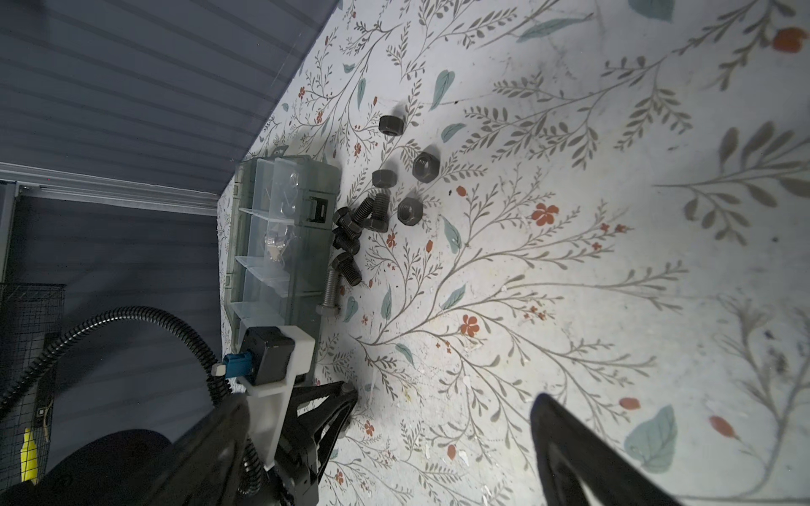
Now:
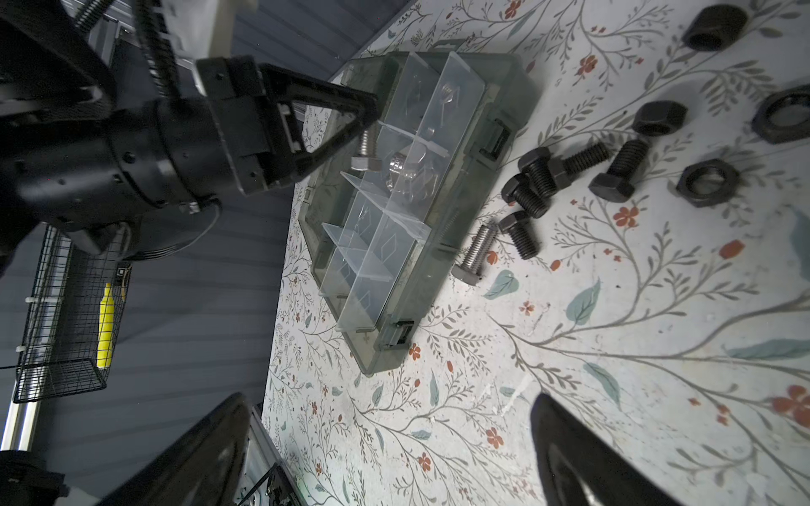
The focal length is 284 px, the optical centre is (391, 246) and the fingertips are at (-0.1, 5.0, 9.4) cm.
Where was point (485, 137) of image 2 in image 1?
[306, 210]
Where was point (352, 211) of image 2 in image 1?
[246, 285]
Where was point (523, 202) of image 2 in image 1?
[343, 246]
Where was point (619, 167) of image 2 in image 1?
[376, 212]
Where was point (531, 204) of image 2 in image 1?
[348, 246]
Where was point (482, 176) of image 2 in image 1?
[321, 235]
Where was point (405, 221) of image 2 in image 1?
[278, 282]
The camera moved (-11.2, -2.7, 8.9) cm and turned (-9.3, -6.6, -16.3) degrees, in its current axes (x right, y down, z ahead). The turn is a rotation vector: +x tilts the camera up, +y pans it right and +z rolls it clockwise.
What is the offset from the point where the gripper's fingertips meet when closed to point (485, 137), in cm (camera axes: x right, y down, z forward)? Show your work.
Match in image 1: (306, 210)
Lens distortion: small
Corrected for the turn = (306, 210) rotated by (9.3, 6.6, 16.3) degrees = (358, 145)
Parallax in x = 358 - 485 = -127 px
Pixels from centre = 358 - 391 = -33 px
Depth = (focal length · move right - pixels from centre · move ahead) / parallax = (284 · (-11.2) - (-33) · 8.9) / (-127) = (-3180.8 - (-293.7)) / (-127) = -2887.1 / (-127) = 22.7 cm
Right of the camera ≈ 7.6 cm
Down from the camera ≈ -8.3 cm
From the fingertips = (right, down, depth) - fingertips = (7.6, -8.3, 22.7) - (-0.1, 5.0, 9.4) = (7.7, -13.3, 13.3) cm
Between the fingers? no
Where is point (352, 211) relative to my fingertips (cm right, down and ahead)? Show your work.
Match in image 1: (246, 285)
Lens distortion: small
Corrected for the turn = (246, 285) rotated by (9.3, 6.6, 16.3) degrees = (286, 203)
Parallax in x = 286 - 352 = -66 px
Pixels from centre = 286 - 391 = -105 px
Depth = (focal length · move right - pixels from centre · move ahead) / parallax = (284 · (-11.2) - (-105) · 8.9) / (-66) = (-3180.8 - (-934.5)) / (-66) = -2246.3 / (-66) = 34.0 cm
Right of the camera ≈ -4.6 cm
Down from the camera ≈ -4.0 cm
From the fingertips = (right, down, depth) - fingertips = (-4.6, -4.0, 34.0) - (-0.1, 5.0, 9.4) = (-4.5, -9.0, 24.6) cm
Between the fingers? no
